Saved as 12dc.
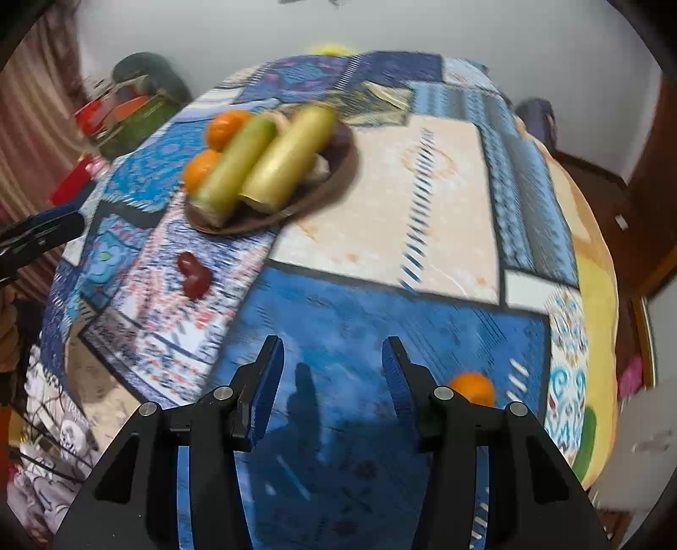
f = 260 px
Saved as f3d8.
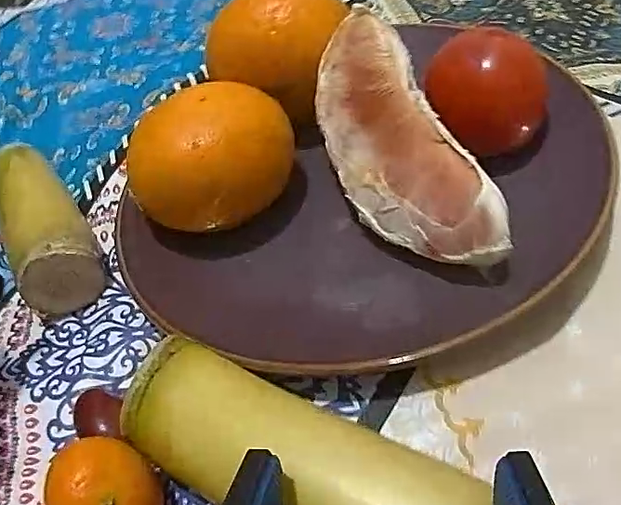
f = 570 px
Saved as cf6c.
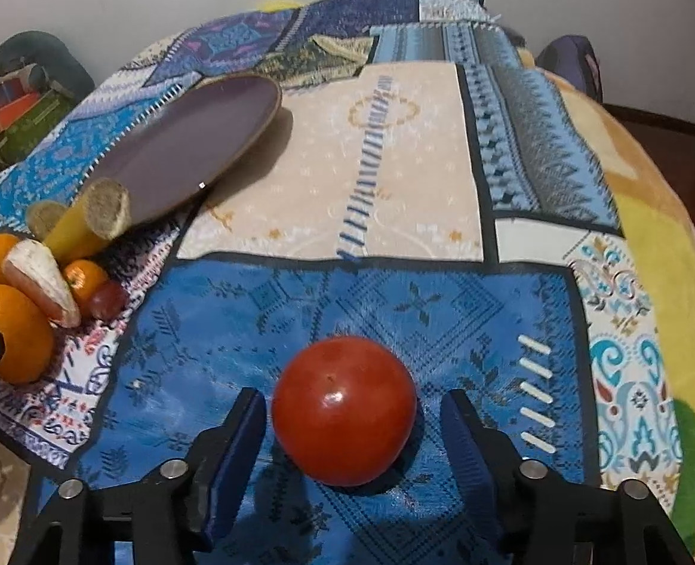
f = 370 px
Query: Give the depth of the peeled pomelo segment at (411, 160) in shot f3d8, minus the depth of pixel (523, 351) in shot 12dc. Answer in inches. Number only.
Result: 2.2
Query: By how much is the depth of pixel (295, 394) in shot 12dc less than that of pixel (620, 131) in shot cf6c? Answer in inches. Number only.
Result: 4.4
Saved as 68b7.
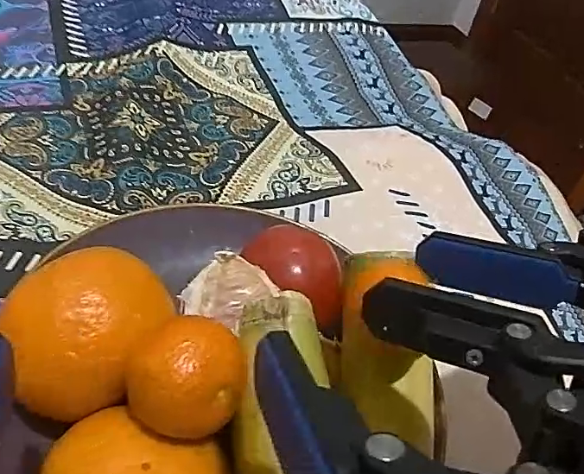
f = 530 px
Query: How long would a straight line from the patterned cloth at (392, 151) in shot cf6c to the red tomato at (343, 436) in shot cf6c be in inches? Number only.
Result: 7.1
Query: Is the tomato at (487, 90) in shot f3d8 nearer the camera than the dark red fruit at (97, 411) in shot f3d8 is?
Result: No.
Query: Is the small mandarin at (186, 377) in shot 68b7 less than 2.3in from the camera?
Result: No.
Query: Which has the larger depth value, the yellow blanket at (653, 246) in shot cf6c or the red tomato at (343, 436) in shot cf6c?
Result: yellow blanket
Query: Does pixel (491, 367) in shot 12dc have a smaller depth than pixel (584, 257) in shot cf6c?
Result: Yes.
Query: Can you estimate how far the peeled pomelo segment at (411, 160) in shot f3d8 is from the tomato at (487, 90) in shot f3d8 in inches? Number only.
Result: 1.6
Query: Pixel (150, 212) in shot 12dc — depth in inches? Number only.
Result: 10.8
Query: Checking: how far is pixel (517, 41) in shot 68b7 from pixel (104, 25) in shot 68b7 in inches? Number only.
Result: 75.2
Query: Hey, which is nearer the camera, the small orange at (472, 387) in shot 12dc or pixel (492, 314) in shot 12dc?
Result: small orange at (472, 387) in shot 12dc
